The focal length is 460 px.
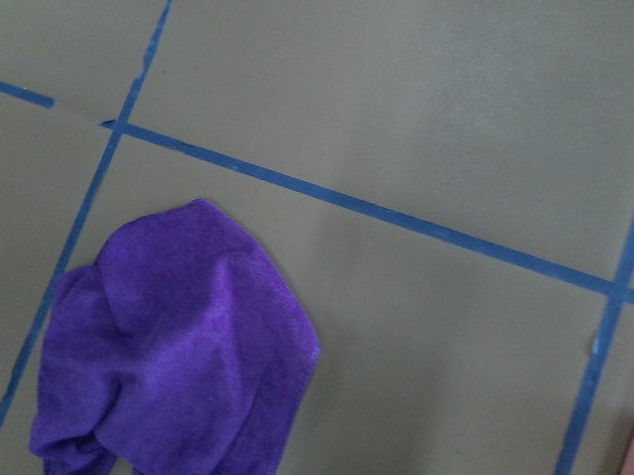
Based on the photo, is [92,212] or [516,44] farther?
[92,212]

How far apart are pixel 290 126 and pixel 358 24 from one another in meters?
0.10

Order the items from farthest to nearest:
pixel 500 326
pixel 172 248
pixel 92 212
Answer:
pixel 92 212, pixel 172 248, pixel 500 326

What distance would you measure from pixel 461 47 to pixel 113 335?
34.1 cm

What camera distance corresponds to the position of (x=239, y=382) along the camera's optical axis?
326 mm

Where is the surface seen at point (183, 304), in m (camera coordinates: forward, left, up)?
(0.338, 0.099, -0.050)

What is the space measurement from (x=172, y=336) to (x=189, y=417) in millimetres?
62

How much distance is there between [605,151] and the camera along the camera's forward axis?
319 millimetres

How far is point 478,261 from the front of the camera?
32.4cm

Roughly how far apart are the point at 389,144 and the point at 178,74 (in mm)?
190

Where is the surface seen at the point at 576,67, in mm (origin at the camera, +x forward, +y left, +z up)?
(331, -187, 122)

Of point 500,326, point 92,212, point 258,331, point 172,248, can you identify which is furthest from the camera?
point 92,212

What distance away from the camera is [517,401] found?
307mm

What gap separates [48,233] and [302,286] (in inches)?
8.97

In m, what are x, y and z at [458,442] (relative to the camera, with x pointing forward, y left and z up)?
(0.310, -0.095, -0.140)

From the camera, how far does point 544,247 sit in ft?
1.04

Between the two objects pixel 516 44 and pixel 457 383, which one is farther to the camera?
pixel 516 44

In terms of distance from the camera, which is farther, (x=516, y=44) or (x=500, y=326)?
(x=516, y=44)

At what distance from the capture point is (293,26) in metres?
0.38

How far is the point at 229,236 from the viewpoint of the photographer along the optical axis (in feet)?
1.16

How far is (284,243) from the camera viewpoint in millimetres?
354

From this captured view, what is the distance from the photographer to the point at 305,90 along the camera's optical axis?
1.203 ft

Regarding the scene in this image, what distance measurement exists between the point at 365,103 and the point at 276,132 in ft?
0.24
